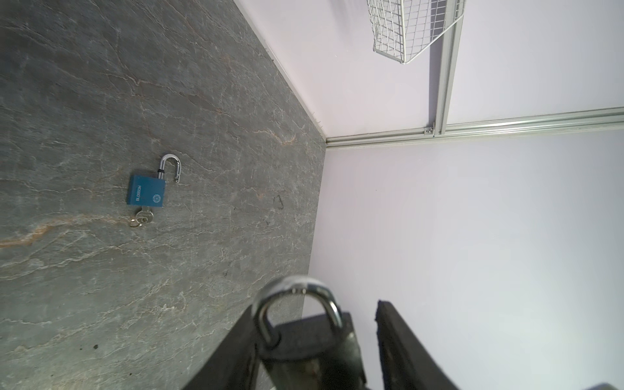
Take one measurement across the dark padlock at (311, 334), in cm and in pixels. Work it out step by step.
Real size ≈ 3.2 cm
Opposite edges: (258, 343), (353, 328)
Apparent size = √((353 − 258)² + (343 − 328)²) = 96 px
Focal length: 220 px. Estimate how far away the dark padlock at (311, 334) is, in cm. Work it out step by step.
Distance from the camera = focal length × real size / apparent size = 220 × 3.2 / 96 = 7.3 cm
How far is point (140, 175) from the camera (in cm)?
27.0
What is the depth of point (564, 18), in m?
0.393
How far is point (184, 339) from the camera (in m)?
0.334
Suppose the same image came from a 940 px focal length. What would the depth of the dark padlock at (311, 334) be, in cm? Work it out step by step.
Distance from the camera = focal length × real size / apparent size = 940 × 3.2 / 96 = 31.3 cm
